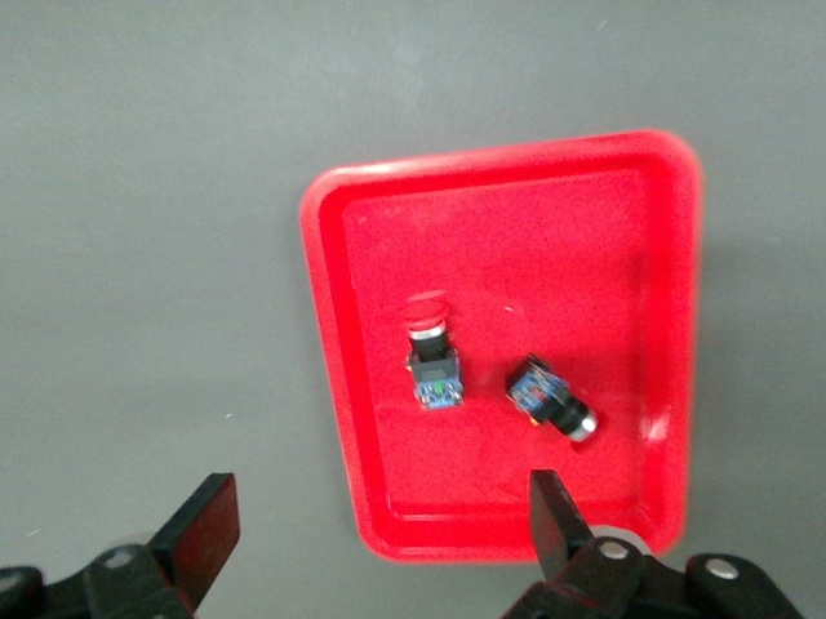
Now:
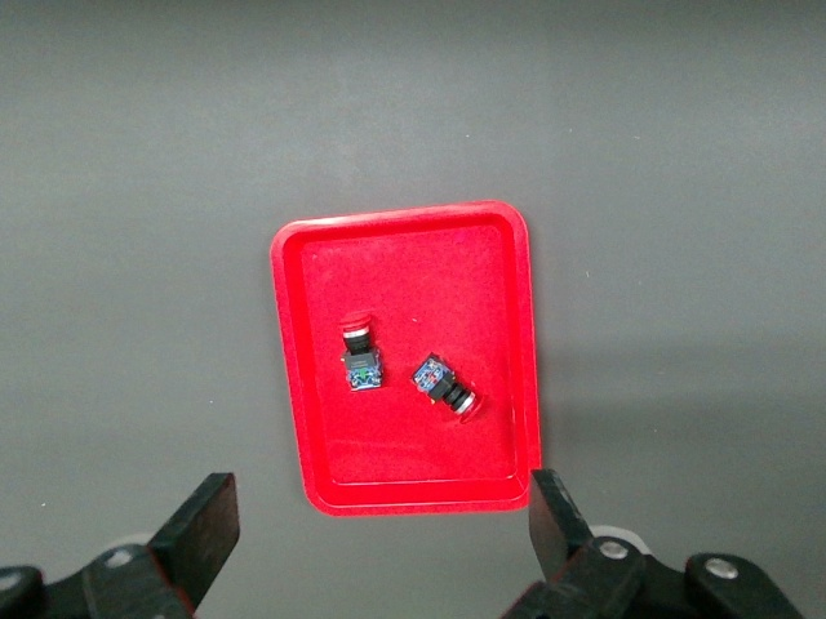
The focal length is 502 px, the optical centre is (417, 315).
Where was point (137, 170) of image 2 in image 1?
[98, 97]
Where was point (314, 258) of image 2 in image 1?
[362, 222]
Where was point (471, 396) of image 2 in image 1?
[591, 416]
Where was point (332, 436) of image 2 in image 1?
[392, 461]
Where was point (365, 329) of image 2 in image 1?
[441, 326]
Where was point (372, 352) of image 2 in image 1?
[450, 357]
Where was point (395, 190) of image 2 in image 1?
[485, 116]
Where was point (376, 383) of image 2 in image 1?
[456, 399]
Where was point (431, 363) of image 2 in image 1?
[536, 372]
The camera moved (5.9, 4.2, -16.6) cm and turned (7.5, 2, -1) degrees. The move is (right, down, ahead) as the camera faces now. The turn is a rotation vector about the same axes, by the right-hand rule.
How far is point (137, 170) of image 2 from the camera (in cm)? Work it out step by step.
Match in image 1: (98, 97)
Lens distortion: small
Corrected for the turn = (98, 97) rotated by (-7.5, -2, 1) degrees = (92, 162)
Parallax in x = 92 - 137 = -45 px
Pixels from centre = 92 - 417 = -325 px
Depth = (focal length × move right - pixels from centre × move ahead) / parallax = (502 × 5.9 - (-325) × (-16.6)) / (-45) = (2961.8 - 5395) / (-45) = -2433.2 / (-45) = 54.1 cm
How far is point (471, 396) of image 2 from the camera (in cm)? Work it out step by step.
Match in image 1: (591, 416)
Lens distortion: small
Corrected for the turn = (591, 416) rotated by (-7.5, -2, 1) degrees = (575, 488)
Parallax in x = 575 - 471 = 104 px
Pixels from centre = 575 - 417 = 158 px
Depth = (focal length × move right - pixels from centre × move ahead) / parallax = (502 × 5.9 - 158 × (-16.6)) / 104 = (2961.8 - (-2622.8)) / 104 = 5584.6 / 104 = 53.7 cm
